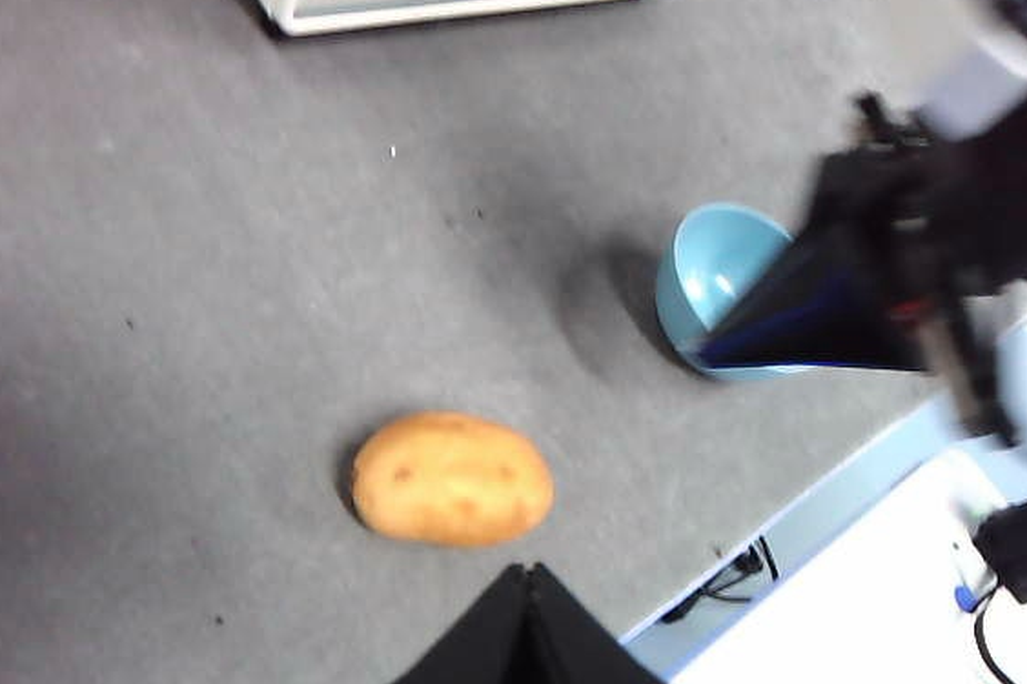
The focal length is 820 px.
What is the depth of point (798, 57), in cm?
73.8
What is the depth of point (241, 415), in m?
0.391
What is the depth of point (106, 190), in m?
0.408
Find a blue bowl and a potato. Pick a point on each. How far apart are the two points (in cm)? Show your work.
Blue bowl: pixel (723, 246), depth ≈ 55.3 cm
Potato: pixel (441, 477), depth ≈ 38.1 cm
Offset in the image plane ≈ 22.4 cm
Depth offset = 55.3 - 38.1 = 17.2 cm
Straight-line distance = √(offset in the image plane² + depth offset²) = √(22.4² + 17.2²) = 28.2 cm
